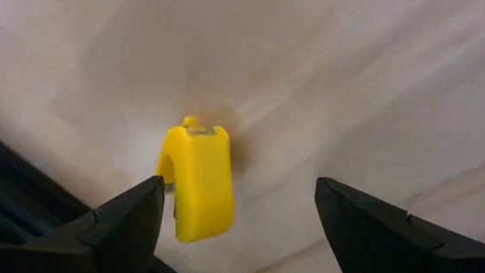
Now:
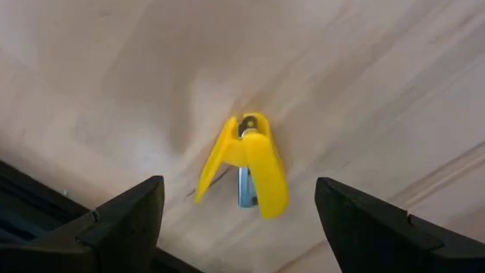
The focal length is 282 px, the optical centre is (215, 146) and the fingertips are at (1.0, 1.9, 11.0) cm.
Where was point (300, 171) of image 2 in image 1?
[274, 177]
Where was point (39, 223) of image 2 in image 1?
[13, 197]
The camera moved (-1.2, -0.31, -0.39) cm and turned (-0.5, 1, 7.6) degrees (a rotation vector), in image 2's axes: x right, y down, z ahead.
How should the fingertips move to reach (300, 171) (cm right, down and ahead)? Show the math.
Match in image 1: (274, 177)
Lens distortion: small
Corrected for the turn = (274, 177) rotated by (0.5, -1, -7.6) degrees = (272, 167)
Disparity in x = 272 - 300 = -28 px
Pixels from centre = 272 - 215 = 57 px
Depth = (focal length * move right - pixels from centre * move ahead) / disparity = (282 * (-1.2) - 57 * (-0.39)) / (-28) = (-338.4 - (-22.23)) / (-28) = -316.17 / (-28) = 11.3 cm
Right of the camera = (x - centre x) * depth / focal length = (300 - 215) * 11.3 / 282 = 3.4 cm
Down from the camera = (y - centre y) * depth / focal length = (171 - 146) * 11.3 / 282 = 1.0 cm
Offset = (right, down, depth) - fingertips = (3.4, 1.0, 11.3) - (1.0, 1.9, 11.0) = (2.4, -0.9, 0.3) cm
Between the fingers? maybe
